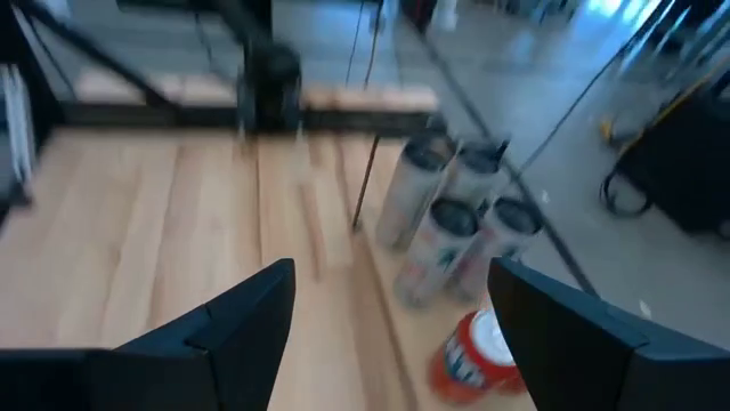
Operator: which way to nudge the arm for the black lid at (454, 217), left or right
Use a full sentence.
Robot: The side of the gripper that the black lid at (454, 217) is on is the right.
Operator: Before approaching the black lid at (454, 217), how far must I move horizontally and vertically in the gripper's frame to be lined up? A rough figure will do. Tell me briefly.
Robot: Go 8 cm to the right and 9 cm down.
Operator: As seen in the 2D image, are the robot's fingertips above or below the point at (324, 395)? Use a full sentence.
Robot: In the 2D image, the robot's fingertips are above the point at (324, 395).
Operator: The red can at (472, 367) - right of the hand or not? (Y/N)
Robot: Y
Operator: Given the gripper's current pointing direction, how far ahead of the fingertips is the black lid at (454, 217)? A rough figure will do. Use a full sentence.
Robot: Along the gripper's pointing direction, the black lid at (454, 217) lies ahead of the fingertips by 25 cm.
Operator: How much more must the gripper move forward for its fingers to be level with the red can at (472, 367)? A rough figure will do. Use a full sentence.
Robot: Projected onto the approach axis, the distance from the fingertips to the red can at (472, 367) comes to 17 cm.
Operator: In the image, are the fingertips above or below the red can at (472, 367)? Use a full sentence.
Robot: In the image, the fingertips are above the red can at (472, 367).
